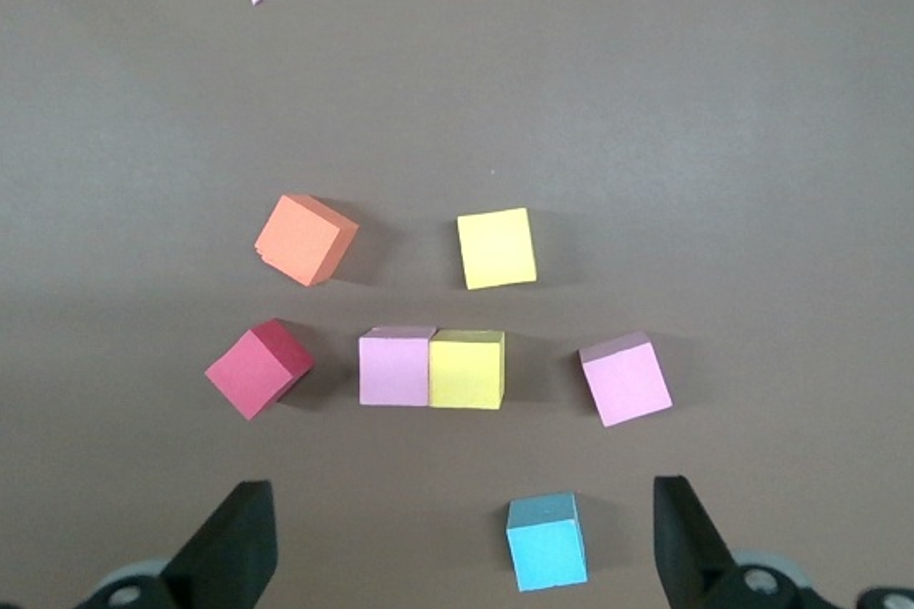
Query: In the gripper's camera frame: up or down to point at the light blue block seen at <546, 548>? Answer in a sentence.
Result: In the camera picture, the jaws need to travel toward the light blue block seen at <546, 548> by going down.
Query: Test item: indicate whether the light blue block seen at <546, 548> is located left or right of the gripper. Answer in a sentence.
Result: Aligning the TCP with the light blue block seen at <546, 548> requires a shift to the right.
Query: How much should the hand move in the plane perpendicular to the gripper's axis to point right at the orange block seen at <307, 237> in inches? Answer in a sentence.
Result: The planar move that aligns the end effector with the orange block seen at <307, 237> is 6.3 inches left and 1.1 inches up.
Query: Is the purple block seen at <395, 353> right of the gripper or left of it? Answer in a sentence.
Result: With the gripper as reference, the purple block seen at <395, 353> sits to the left.
Query: Tell me the distance from the viewpoint to the purple block seen at <395, 353>. In inches, please. Answer in a sentence.
Result: The purple block seen at <395, 353> lies at roughly 21.7 inches from the camera.
Query: How far must I push the gripper forward so the fingertips line up with the light blue block seen at <546, 548> in inches? Answer in a sentence.
Result: The forward distance from the fingertips along the tool axis to the light blue block seen at <546, 548> is 14.5 inches.
Query: How far away along the pointing direction is the orange block seen at <307, 237> from the gripper fingertips in inches? Answer in a sentence.
Result: For the fingertips to be even with the orange block seen at <307, 237>, the arm must advance 15.7 inches.
